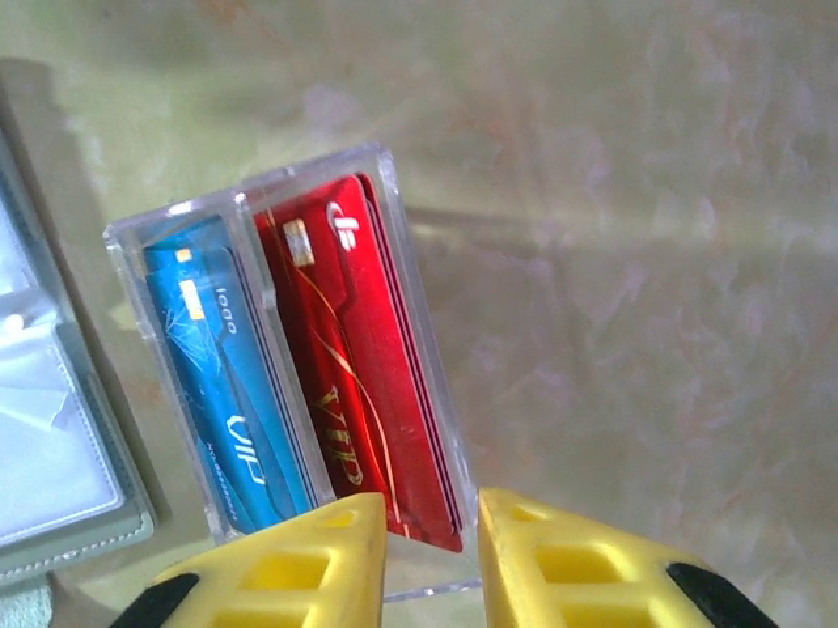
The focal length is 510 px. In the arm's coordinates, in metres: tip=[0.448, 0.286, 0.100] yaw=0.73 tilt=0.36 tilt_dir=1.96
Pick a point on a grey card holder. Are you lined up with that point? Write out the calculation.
Grey card holder: at (73, 500)
Spot straight below the gripper: (418, 464)
Error right in the picture ~ -0.106 m
Error up in the picture ~ -0.025 m
Picture right, in the arm's axes = (cos(yaw), sin(yaw)) = (cos(0.73), sin(0.73)) = (0.745, 0.667)
Picture up, in the arm's axes = (-sin(yaw), cos(yaw)) = (-0.667, 0.745)
Move = error right * picture right + error up * picture up = -0.106 * (0.745, 0.667) + (-0.025) * (-0.667, 0.745) = (-0.062, -0.089) m
New position = tip + move = (0.448, 0.286) + (-0.062, -0.089) = (0.386, 0.197) m
Distance to move = sqrt((-0.062)**2 + (-0.089)**2) = 0.108 m
Lined up (within 0.02 m)? 0.108 >= 0.02, so no
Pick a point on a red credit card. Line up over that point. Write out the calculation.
Red credit card: at (324, 238)
Spot straight below the gripper: (418, 464)
Error right in the picture ~ -0.021 m
Error up in the picture ~ 0.052 m
Picture right, in the arm's axes = (cos(yaw), sin(yaw)) = (cos(0.73), sin(0.73)) = (0.745, 0.667)
Picture up, in the arm's axes = (-sin(yaw), cos(yaw)) = (-0.667, 0.745)
Move = error right * picture right + error up * picture up = -0.021 * (0.745, 0.667) + 0.052 * (-0.667, 0.745) = (-0.050, 0.025) m
New position = tip + move = (0.448, 0.286) + (-0.050, 0.025) = (0.398, 0.311) m
Distance to move = sqrt((-0.050)**2 + 0.025**2) = 0.056 m
Already lined up (within 0.02 m)? 0.056 >= 0.02, so no
